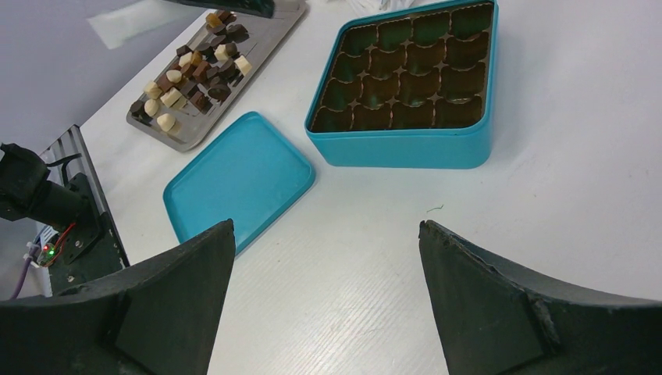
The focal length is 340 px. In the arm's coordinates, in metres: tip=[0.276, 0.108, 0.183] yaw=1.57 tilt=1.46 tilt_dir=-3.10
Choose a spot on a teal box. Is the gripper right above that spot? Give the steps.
Teal box: at (400, 111)
Where the gripper would land: (404, 310)
Gap right in the picture ≈ 0.027 m
Gap up in the picture ≈ 0.185 m
Picture right, in the arm's axes = (cos(yaw), sin(yaw)) = (cos(1.57), sin(1.57)) = (0.001, 1.000)
Picture up, in the arm's axes = (-sin(yaw), cos(yaw)) = (-1.000, 0.001)
Move = gap right * picture right + gap up * picture up = 0.027 * (0.001, 1.000) + 0.185 * (-1.000, 0.001) = (-0.185, 0.027) m
Goal = tip + move = (0.276, 0.108) + (-0.185, 0.027) = (0.091, 0.135) m
Length of the move = sqrt((-0.185)^2 + 0.027^2) = 0.187 m
Lined up (within 0.02 m)? 0.187 >= 0.02, so no
